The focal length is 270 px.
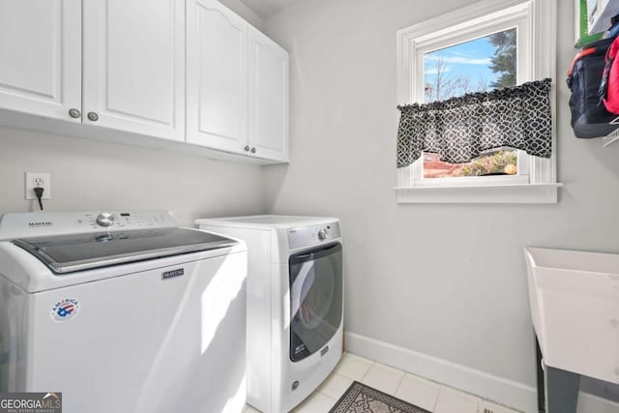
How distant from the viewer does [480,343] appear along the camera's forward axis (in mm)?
1604

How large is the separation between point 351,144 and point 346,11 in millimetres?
1011

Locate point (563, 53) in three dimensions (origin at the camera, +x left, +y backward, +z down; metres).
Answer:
(-1.28, -1.36, -0.77)

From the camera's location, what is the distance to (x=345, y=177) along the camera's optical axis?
6.72ft

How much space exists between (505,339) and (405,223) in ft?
2.76

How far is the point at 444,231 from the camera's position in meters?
1.70

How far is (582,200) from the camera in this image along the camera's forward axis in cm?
134

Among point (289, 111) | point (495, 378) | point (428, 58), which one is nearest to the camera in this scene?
point (495, 378)

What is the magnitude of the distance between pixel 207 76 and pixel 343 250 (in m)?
1.48

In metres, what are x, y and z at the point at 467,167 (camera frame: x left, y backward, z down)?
(-1.00, -1.70, -0.24)

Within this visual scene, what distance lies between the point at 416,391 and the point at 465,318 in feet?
1.75

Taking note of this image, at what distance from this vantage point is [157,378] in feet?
3.10

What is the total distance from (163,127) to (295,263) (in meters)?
1.00

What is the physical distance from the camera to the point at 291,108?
2.30 m

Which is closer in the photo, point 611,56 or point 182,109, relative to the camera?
point 611,56

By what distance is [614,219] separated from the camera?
4.21 ft

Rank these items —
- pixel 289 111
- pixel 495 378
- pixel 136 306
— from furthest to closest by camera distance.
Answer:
pixel 289 111, pixel 495 378, pixel 136 306

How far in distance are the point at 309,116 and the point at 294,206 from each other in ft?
2.48

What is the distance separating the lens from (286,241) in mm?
1408

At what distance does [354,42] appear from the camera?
200cm

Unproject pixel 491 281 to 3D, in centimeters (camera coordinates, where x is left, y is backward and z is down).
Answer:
(-106, -157, 44)

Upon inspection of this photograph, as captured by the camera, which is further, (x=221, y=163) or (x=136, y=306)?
(x=221, y=163)

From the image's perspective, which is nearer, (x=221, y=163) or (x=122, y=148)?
(x=122, y=148)
